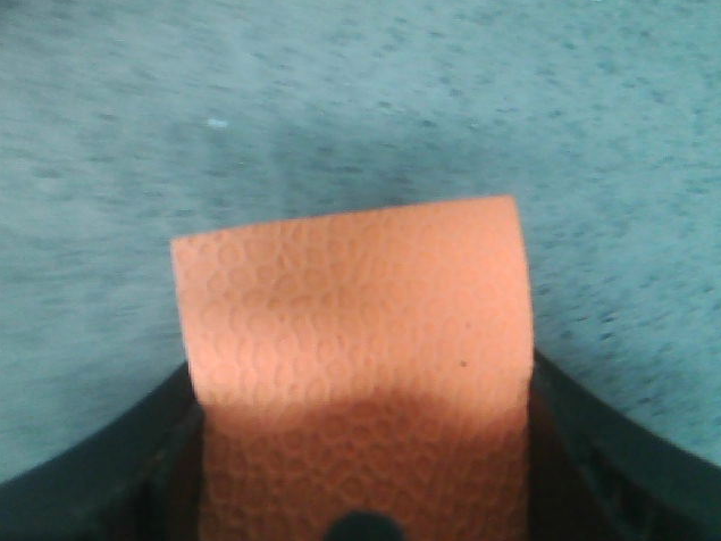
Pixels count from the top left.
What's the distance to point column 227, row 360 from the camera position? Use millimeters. 92 mm
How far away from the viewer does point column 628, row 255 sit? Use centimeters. 17.7 cm
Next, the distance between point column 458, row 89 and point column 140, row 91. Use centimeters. 10.0 cm
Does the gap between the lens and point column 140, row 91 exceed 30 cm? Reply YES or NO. NO
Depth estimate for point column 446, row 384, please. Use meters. 0.095 m
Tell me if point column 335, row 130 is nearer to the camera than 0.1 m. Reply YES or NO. NO
